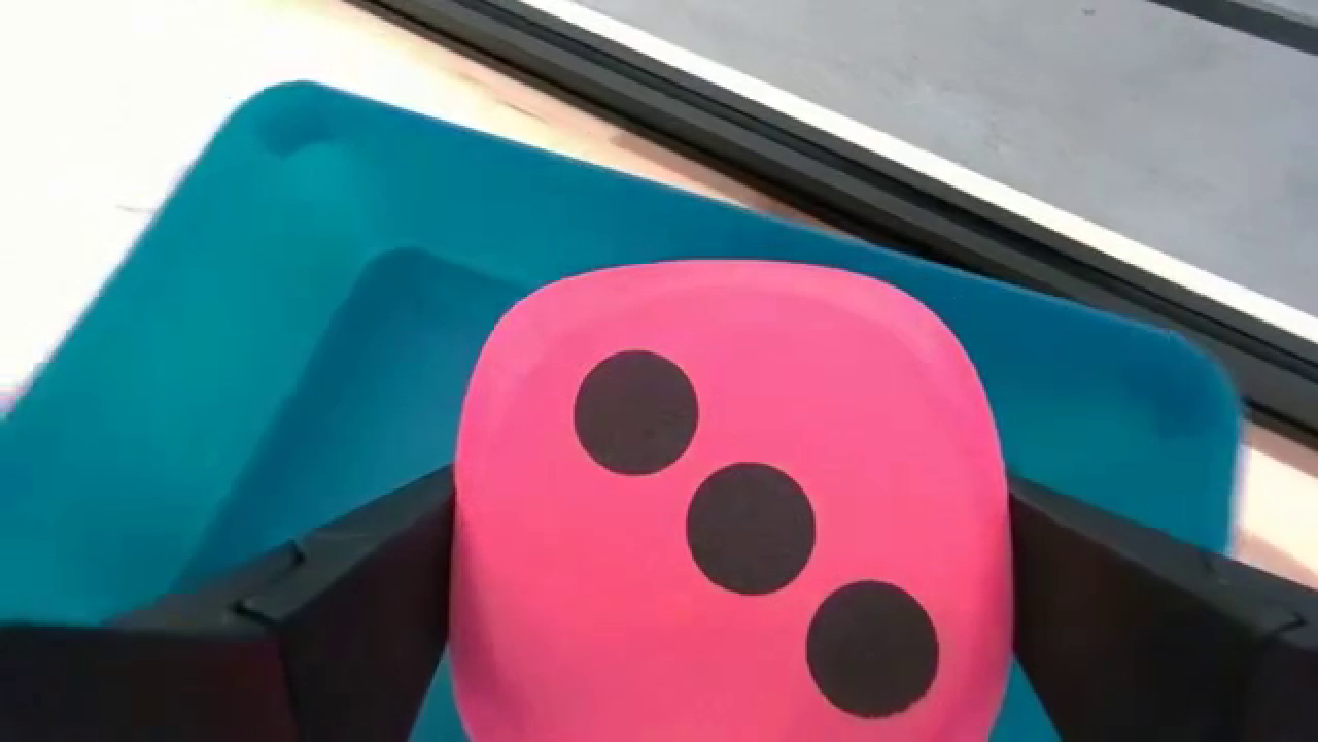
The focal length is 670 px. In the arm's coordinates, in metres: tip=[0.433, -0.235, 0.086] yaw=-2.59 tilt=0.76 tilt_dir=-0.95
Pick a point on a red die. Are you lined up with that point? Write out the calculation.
Red die: pixel (734, 524)
Where the gripper would land if it went straight down: (724, 487)
Offset right in the image: about 0.001 m
Offset up in the image: about -0.010 m
Image right, in the arm's axes = (cos(yaw), sin(yaw)) = (cos(-2.59), sin(-2.59)) = (-0.852, -0.524)
Image up, in the arm's axes = (-sin(yaw), cos(yaw)) = (0.524, -0.852)
Move = offset right * image right + offset up * image up = 0.001 * (-0.852, -0.524) + (-0.010) * (0.524, -0.852) = (-0.006, 0.008) m
New position = tip + move = (0.433, -0.235) + (-0.006, 0.008) = (0.427, -0.227) m
Distance to move = sqrt((-0.006)^2 + 0.008^2) = 0.010 m
Lined up (within 0.02 m)? 0.010 < 0.02, so yes
